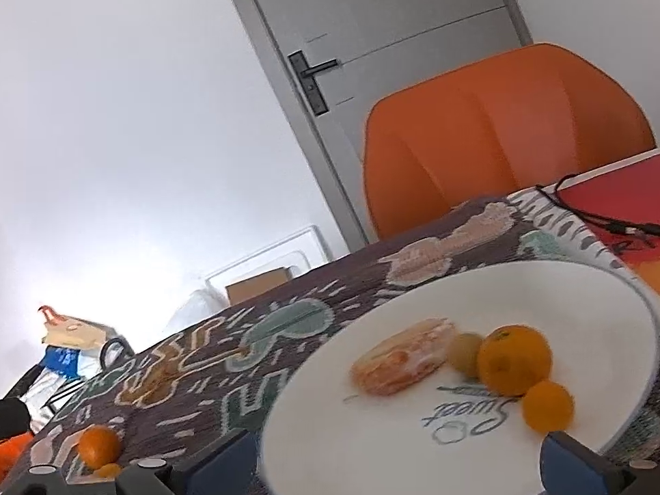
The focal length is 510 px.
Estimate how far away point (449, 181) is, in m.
0.79
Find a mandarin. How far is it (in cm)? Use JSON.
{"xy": [515, 359], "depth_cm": 24.4}
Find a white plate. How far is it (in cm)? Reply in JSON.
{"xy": [352, 478], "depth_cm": 23.8}
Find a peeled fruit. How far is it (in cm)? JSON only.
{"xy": [403, 364], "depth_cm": 29.7}
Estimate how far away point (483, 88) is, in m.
0.79
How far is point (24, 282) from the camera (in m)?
1.76
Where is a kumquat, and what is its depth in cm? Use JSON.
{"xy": [546, 406], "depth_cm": 21.8}
